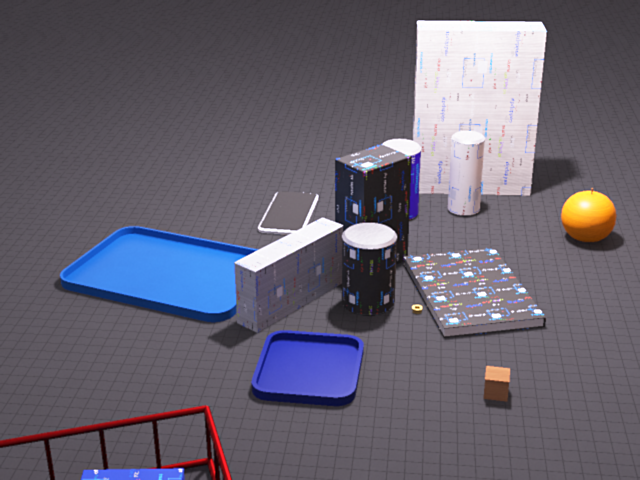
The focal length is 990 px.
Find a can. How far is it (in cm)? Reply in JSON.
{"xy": [466, 173], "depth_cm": 160.1}
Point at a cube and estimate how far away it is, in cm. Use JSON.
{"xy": [496, 383], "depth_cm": 117.7}
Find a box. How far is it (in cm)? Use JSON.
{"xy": [288, 274], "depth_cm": 133.7}
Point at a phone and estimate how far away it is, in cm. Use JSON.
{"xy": [288, 213], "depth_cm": 163.6}
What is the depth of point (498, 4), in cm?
293.6
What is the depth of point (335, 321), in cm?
134.9
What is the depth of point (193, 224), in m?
1.620
